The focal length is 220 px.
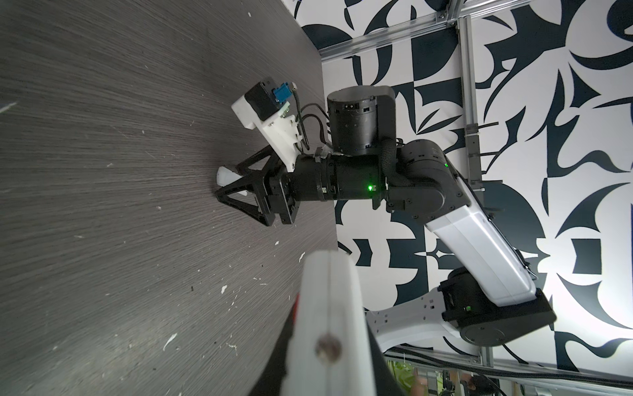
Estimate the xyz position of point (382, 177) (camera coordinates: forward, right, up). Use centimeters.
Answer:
(25.1, 6.5, 1.3)

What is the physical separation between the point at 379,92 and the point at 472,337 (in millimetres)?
375

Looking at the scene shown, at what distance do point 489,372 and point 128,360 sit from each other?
35.74 inches

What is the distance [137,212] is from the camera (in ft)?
0.679

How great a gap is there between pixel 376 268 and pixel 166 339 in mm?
700

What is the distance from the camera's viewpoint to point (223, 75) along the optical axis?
12.68 inches

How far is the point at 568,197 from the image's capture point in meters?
0.622

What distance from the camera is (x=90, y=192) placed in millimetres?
177

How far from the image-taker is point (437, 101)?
70.9 centimetres

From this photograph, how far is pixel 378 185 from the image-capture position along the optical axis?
0.822 ft

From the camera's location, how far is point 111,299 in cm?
18.5

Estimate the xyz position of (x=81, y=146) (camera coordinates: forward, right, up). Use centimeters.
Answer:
(17.4, -19.1, 3.1)

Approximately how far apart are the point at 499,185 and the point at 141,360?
85.4 centimetres

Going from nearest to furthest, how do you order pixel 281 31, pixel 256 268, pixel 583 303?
pixel 256 268
pixel 281 31
pixel 583 303

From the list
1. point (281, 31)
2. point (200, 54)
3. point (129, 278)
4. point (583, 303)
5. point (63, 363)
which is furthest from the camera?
point (583, 303)

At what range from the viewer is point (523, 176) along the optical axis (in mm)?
652

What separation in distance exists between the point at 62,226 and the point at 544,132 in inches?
37.62

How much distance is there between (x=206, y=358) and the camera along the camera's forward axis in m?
0.264

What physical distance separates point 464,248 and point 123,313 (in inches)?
14.08

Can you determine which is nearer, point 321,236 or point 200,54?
point 200,54

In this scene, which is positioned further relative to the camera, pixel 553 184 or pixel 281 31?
pixel 553 184

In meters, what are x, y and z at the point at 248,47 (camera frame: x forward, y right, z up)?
(0.381, -0.132, 0.229)
